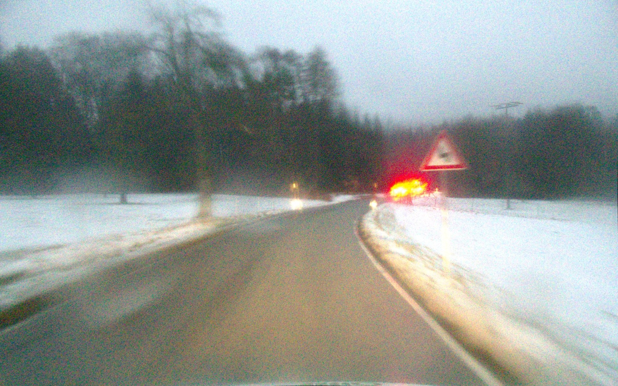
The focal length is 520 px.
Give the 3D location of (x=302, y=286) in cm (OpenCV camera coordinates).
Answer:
(-19, 152, 859)

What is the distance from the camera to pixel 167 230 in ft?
68.7

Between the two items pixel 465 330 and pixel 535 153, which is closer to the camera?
pixel 465 330

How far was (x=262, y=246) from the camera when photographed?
1498cm

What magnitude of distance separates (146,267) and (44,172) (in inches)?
2956

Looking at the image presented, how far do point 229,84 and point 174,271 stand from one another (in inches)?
797

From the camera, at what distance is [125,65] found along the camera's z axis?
28.0 metres

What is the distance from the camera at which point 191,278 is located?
9.69 metres

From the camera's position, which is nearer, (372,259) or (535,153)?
(535,153)

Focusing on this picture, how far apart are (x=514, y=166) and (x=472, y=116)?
118cm

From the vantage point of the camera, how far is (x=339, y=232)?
65.1ft

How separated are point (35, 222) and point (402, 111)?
63.8 feet

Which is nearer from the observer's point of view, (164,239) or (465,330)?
(465,330)

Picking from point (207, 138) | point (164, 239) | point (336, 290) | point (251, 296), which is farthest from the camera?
point (207, 138)

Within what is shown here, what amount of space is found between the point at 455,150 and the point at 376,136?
4.95 feet

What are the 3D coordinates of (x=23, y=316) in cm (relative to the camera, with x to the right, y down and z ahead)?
(-406, 168, 726)

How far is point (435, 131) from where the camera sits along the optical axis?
11954 millimetres

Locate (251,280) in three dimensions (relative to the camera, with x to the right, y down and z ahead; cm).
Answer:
(-110, 152, 918)

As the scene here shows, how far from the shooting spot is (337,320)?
21.2ft

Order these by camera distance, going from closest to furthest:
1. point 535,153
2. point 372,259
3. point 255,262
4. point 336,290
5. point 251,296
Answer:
point 251,296
point 336,290
point 535,153
point 255,262
point 372,259

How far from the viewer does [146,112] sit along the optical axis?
27619 mm

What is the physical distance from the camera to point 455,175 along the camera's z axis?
12.1 metres

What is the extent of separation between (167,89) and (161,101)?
5.43 ft
